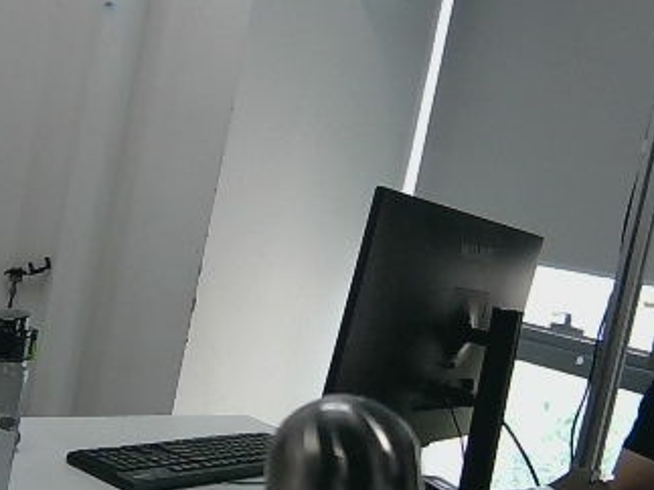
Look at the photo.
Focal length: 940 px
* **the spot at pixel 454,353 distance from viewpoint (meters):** 1.284
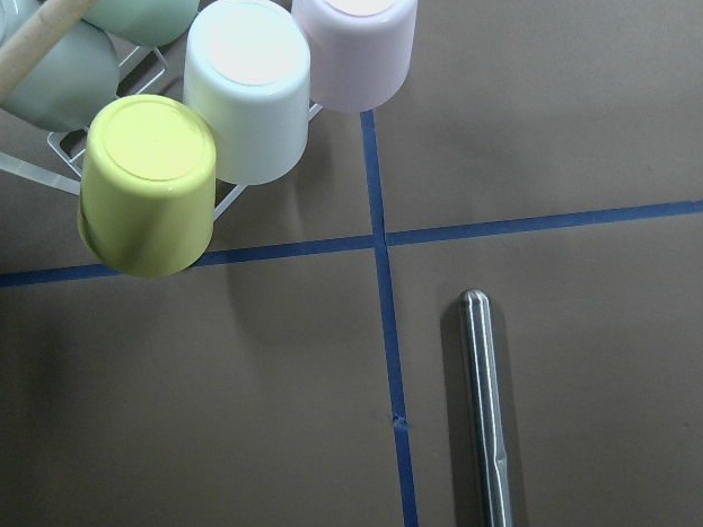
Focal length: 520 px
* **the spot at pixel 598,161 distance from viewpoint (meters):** 0.391
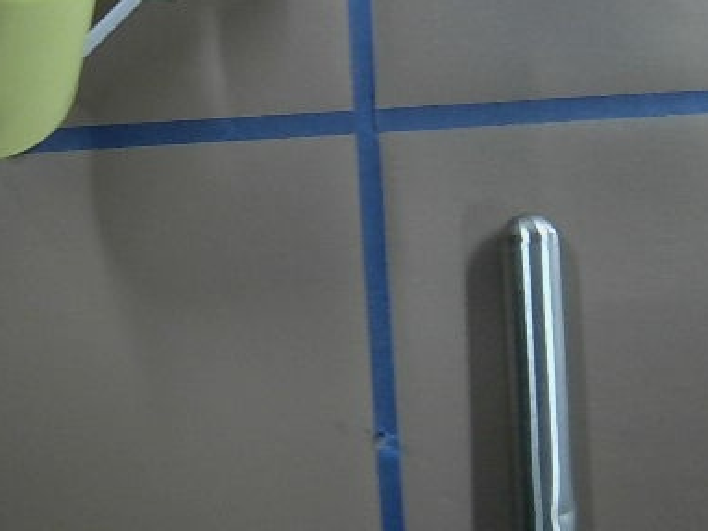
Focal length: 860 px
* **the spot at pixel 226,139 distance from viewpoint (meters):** 0.354
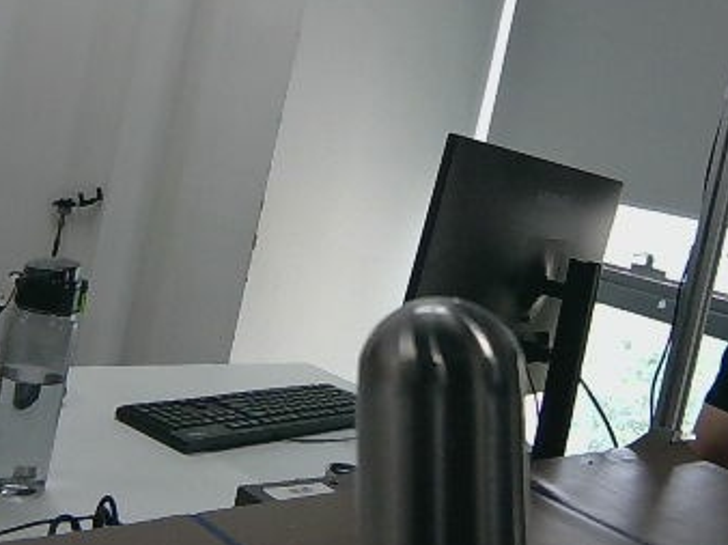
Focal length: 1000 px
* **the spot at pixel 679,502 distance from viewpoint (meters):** 1.126
